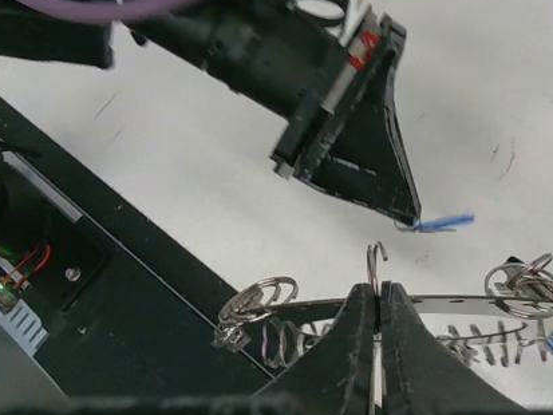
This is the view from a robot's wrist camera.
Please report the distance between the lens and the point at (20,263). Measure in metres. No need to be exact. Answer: 0.62 metres.
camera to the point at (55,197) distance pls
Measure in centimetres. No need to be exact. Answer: 66 centimetres.
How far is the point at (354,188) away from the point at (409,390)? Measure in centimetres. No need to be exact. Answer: 29 centimetres.
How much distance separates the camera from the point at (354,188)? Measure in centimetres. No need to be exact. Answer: 36 centimetres.
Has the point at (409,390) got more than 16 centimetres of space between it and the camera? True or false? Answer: False.
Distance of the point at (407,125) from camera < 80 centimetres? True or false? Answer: True.
